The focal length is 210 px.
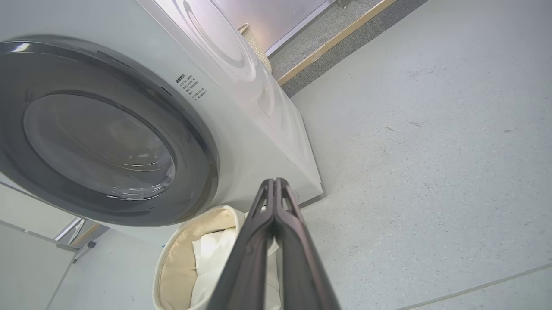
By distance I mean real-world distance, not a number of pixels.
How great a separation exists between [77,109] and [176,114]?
0.207 m

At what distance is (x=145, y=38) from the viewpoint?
0.935 feet

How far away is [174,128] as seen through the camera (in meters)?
0.373

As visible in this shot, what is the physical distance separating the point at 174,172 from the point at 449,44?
2.735 ft

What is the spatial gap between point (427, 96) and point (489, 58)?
0.162m

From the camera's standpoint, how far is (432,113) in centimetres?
52.5

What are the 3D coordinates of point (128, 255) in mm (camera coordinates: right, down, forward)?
(-749, 531, 1060)

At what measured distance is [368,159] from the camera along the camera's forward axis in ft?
1.844

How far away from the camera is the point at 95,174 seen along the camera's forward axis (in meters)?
0.491

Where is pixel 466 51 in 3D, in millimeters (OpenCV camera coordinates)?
(524, -276, 553)

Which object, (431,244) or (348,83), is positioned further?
(348,83)

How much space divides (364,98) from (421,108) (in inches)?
7.08

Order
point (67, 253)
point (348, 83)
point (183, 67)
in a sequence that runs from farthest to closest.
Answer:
point (67, 253)
point (348, 83)
point (183, 67)

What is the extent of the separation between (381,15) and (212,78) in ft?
2.546

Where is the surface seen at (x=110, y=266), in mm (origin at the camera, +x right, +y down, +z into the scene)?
(-898, 628, 1120)

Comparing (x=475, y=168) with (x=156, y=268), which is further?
(x=156, y=268)

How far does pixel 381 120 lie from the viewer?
607mm

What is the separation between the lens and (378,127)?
1.966 feet

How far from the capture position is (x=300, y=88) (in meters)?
0.925

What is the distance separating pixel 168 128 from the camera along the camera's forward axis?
0.382 metres

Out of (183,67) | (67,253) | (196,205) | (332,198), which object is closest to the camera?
(183,67)

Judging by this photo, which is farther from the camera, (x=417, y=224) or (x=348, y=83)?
(x=348, y=83)

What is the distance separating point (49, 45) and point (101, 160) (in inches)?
11.59
